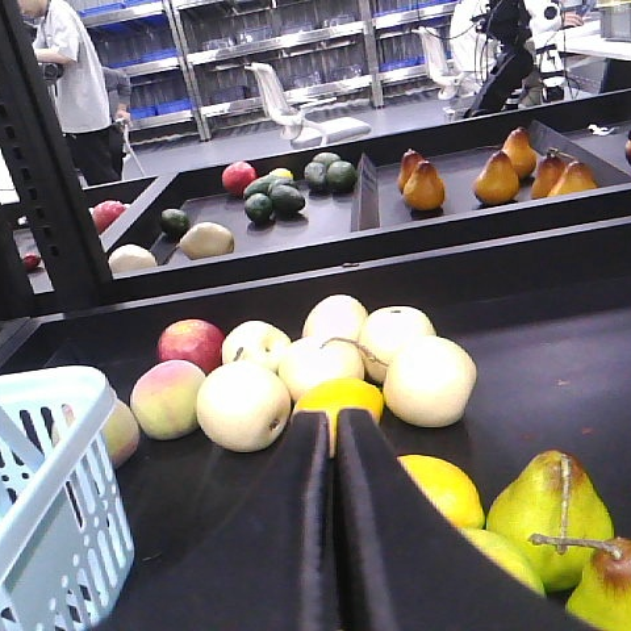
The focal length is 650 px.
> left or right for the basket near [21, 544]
left
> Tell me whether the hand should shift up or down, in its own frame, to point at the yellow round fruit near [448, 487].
down
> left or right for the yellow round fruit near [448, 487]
right
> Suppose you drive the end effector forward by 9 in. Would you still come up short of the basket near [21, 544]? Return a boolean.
false
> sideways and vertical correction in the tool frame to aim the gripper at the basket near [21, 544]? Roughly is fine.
15 cm to the left, 16 cm down
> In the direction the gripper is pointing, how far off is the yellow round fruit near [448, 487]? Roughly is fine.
26 cm
